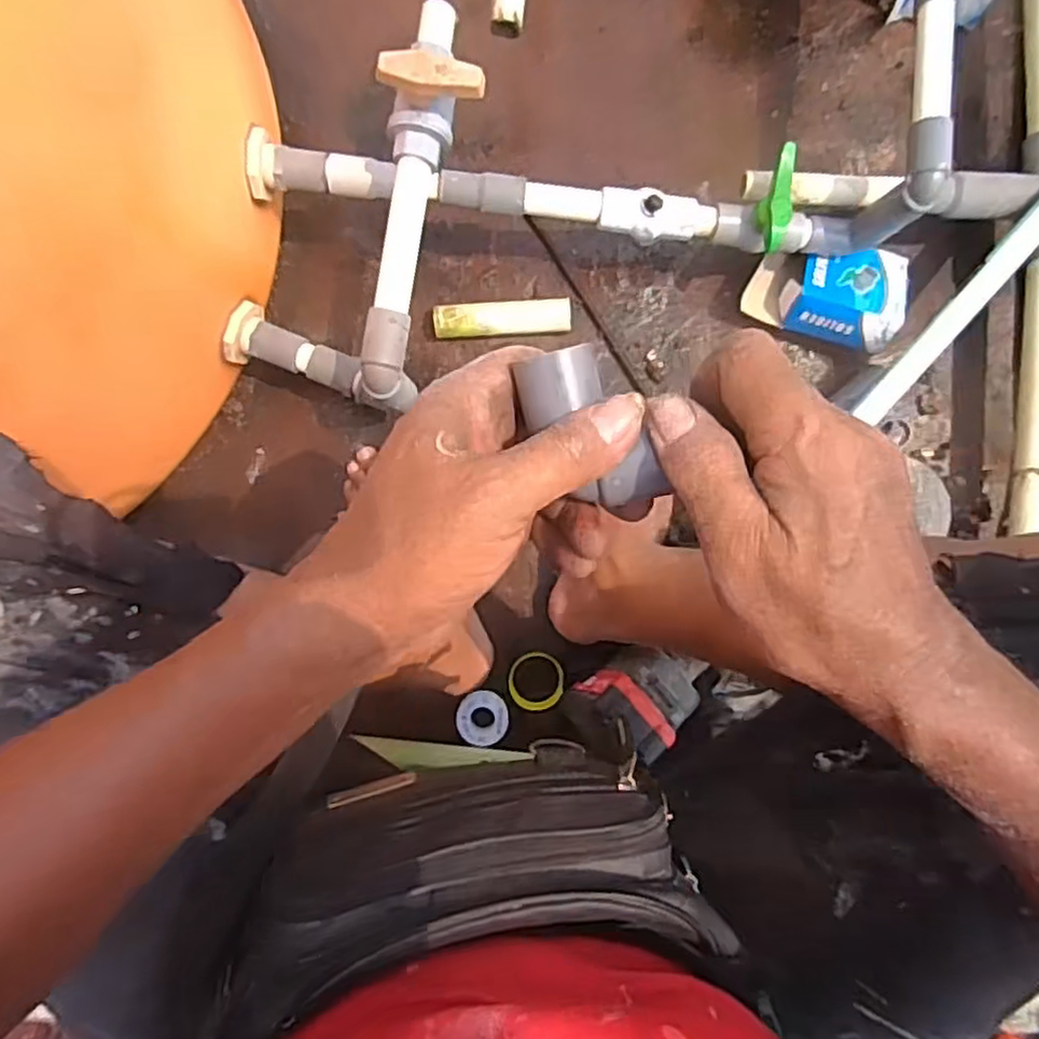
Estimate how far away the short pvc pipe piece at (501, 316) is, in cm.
74.2
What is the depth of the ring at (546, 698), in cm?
74.0
